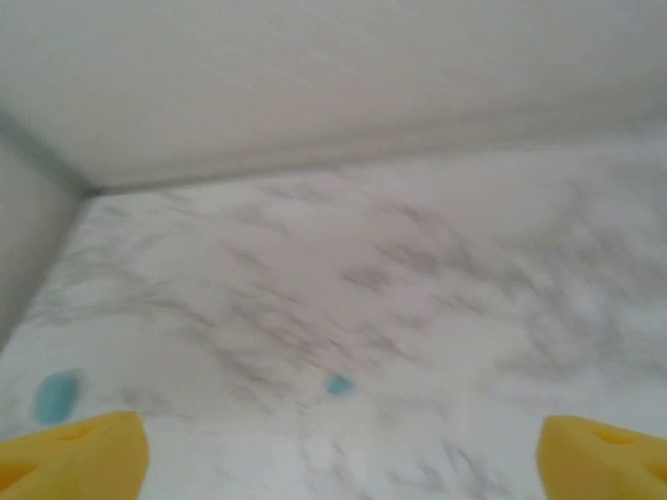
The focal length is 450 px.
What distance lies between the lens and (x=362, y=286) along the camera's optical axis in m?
0.499

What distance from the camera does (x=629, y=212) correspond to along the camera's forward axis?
0.424 m

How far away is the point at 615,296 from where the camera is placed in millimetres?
386

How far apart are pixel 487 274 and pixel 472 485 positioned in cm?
19.5

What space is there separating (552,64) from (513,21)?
6.7cm

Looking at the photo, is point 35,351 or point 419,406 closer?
point 419,406

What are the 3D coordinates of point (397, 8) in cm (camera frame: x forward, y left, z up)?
(43.7, -6.3, 23.5)

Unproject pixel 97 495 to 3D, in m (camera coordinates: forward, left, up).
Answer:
(0.076, 0.041, -0.042)

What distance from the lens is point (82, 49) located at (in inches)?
22.89

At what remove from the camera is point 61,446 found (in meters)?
0.074

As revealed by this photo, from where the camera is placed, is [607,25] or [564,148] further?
[564,148]

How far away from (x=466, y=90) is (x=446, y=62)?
1.72 inches

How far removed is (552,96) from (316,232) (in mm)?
312

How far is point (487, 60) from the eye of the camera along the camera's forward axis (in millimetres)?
464

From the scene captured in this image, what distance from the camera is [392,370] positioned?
1.415ft

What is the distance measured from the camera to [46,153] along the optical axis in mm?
801

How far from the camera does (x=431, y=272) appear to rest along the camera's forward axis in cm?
47.5

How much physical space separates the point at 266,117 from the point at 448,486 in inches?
19.27

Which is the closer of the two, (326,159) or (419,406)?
(419,406)

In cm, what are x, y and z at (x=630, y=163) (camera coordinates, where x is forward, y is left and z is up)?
(45.2, -30.5, 8.9)

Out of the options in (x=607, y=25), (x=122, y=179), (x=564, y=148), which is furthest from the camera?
(x=122, y=179)

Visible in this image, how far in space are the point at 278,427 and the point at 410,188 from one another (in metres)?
0.312

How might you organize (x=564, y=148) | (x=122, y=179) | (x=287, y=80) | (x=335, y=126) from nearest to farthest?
(x=564, y=148)
(x=287, y=80)
(x=335, y=126)
(x=122, y=179)
